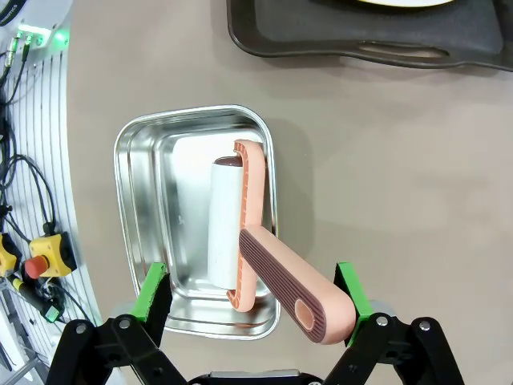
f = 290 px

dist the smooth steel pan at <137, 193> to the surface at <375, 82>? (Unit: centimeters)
About 22.5 cm

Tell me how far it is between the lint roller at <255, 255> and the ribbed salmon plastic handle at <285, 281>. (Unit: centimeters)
About 4.2 cm

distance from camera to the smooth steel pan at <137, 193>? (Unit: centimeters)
About 23.7 cm

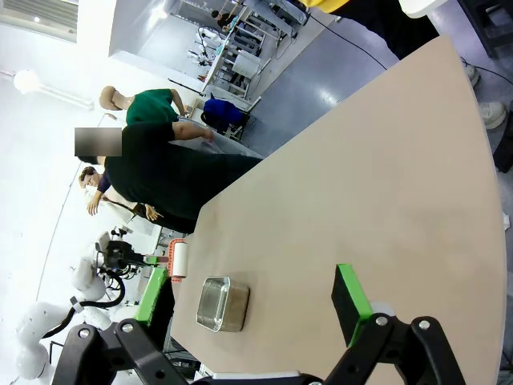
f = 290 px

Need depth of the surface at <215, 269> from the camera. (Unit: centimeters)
About 85.8 cm

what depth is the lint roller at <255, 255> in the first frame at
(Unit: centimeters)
About 17.5 cm

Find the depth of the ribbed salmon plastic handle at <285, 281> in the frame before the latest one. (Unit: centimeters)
About 13.6 cm

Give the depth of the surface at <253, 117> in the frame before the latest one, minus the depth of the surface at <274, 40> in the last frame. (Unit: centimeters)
-399.6 cm

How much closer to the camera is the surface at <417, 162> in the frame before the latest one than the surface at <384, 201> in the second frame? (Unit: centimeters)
15.0 cm

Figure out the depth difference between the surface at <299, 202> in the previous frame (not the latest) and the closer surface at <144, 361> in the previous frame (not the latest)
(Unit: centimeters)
About 17.9 cm

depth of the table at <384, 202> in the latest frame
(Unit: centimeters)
About 37.3 cm

